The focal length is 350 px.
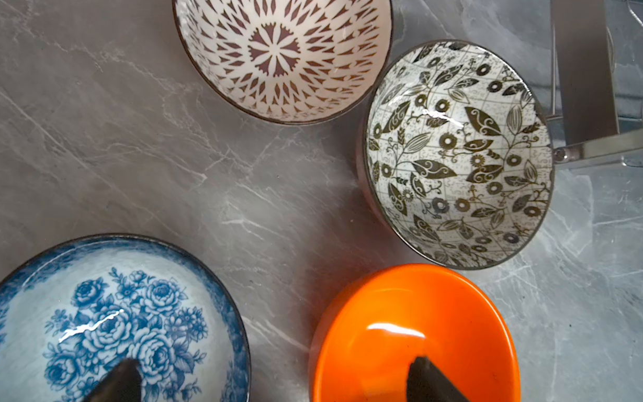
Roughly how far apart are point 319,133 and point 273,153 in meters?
0.034

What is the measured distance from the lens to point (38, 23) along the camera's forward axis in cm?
18.0

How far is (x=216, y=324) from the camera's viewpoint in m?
0.178

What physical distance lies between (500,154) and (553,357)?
0.493 ft

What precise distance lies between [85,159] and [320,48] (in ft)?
0.504

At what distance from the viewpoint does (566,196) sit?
0.298 m

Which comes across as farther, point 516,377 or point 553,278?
point 553,278

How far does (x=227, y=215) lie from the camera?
21.2 cm

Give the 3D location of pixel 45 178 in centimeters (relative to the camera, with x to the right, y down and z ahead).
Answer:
(-15.5, -1.2, 17.9)

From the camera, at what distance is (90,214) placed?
0.611ft

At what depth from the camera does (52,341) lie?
0.164 m

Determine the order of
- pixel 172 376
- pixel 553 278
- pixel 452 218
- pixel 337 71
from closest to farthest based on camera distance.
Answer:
pixel 172 376, pixel 337 71, pixel 452 218, pixel 553 278

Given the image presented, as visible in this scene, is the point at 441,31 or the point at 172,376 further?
the point at 441,31

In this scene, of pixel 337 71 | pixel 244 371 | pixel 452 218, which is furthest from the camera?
pixel 452 218

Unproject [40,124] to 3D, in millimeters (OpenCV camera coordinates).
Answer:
(-160, -40, 179)

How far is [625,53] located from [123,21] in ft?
1.311

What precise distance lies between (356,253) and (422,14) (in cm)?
17.2

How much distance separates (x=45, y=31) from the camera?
18.2cm

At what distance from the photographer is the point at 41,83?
18.0cm

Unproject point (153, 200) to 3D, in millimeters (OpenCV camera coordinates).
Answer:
(-100, -1, 198)

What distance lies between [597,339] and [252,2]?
1.099 feet

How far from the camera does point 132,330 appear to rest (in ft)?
0.604
